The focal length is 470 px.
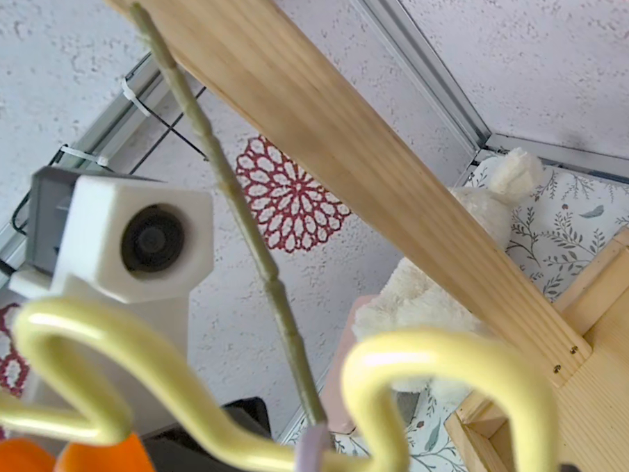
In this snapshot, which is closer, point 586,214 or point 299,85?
point 299,85

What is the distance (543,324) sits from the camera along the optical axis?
0.35 metres

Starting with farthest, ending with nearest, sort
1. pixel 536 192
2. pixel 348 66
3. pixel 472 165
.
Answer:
pixel 472 165
pixel 348 66
pixel 536 192

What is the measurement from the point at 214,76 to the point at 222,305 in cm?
46.9

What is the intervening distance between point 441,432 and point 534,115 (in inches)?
15.11

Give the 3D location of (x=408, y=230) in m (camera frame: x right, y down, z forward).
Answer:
(0.059, -0.003, 0.283)

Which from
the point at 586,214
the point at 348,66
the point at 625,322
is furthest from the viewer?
the point at 348,66

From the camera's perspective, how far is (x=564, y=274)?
0.45 m

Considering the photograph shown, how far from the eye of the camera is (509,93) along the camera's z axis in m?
0.56

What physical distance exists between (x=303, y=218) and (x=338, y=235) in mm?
58

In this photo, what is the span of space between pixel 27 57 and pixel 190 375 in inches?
20.59

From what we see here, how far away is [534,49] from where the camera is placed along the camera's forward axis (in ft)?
1.51

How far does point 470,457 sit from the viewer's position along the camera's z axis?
37.4cm

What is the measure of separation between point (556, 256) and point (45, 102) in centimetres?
54.1

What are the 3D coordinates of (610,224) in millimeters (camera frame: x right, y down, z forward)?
(309, -11, 430)

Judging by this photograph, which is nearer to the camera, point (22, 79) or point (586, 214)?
point (586, 214)

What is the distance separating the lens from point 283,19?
22.3 cm

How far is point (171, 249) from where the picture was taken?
14.9cm

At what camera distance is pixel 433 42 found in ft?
2.01

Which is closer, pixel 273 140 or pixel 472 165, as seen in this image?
pixel 273 140

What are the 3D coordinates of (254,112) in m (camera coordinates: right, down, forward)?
(-0.026, -0.055, 0.236)

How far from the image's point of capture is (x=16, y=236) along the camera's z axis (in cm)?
54.3

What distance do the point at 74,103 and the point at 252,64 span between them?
0.39 meters
